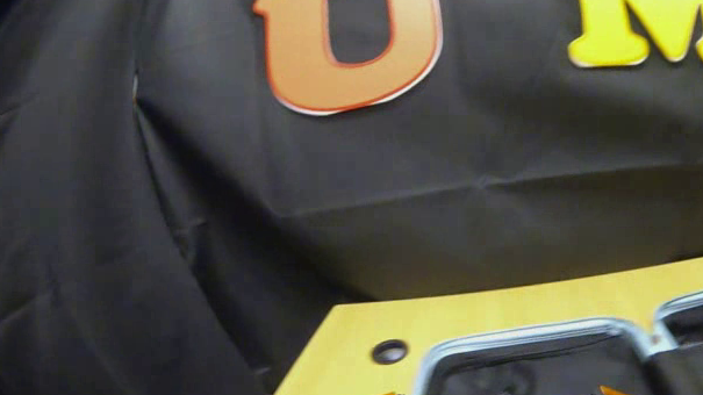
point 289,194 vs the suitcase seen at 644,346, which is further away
It would be point 289,194.
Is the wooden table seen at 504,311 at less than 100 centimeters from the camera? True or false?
true
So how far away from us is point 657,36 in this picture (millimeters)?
I'd say 321 millimeters.
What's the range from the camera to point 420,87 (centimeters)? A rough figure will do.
46 centimeters from the camera.
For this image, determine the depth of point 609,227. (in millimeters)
Its depth is about 411 millimeters.
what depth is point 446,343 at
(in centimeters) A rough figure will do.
Roughly 29 centimeters from the viewpoint.
